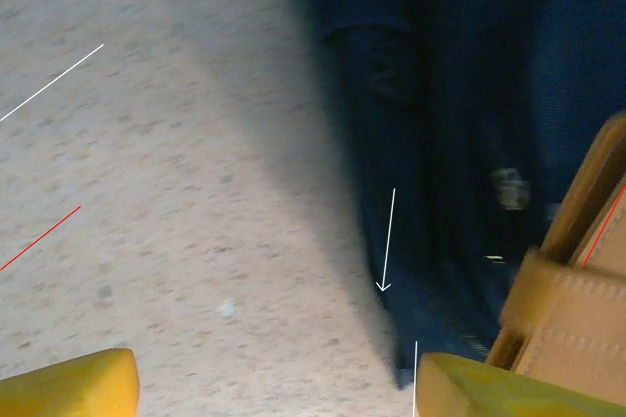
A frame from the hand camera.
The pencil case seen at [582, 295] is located 8 cm from the end effector's fingertips.
